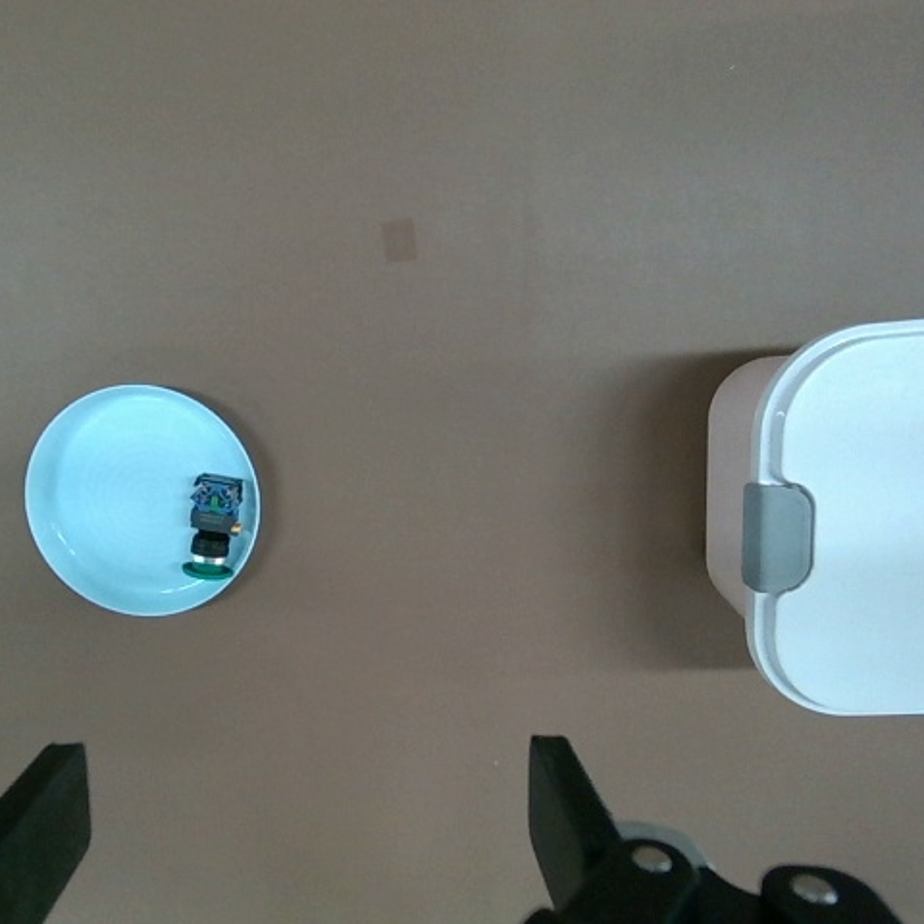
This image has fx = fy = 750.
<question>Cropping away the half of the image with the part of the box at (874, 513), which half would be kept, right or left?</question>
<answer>left</answer>
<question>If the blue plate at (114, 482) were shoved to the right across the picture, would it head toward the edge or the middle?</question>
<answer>the middle</answer>
